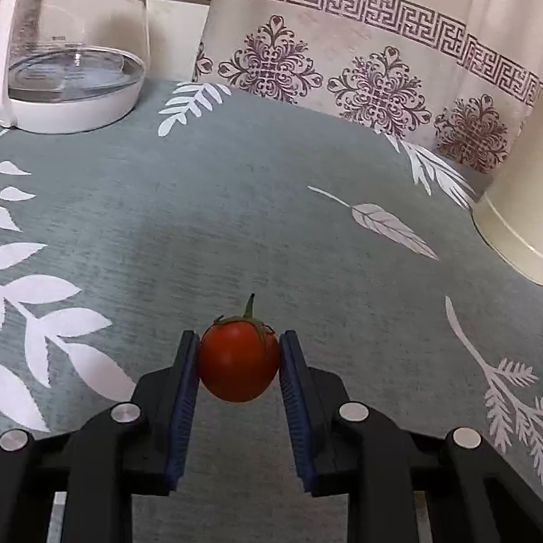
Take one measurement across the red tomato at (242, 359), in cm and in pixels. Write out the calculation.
Actual size ≈ 2.8 cm
Edge pixels: (215, 320), (264, 391)
Apparent size = √((264 - 215)² + (391 - 320)²) = 86 px
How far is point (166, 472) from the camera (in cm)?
6.5
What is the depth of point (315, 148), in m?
0.344
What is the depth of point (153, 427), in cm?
7.7
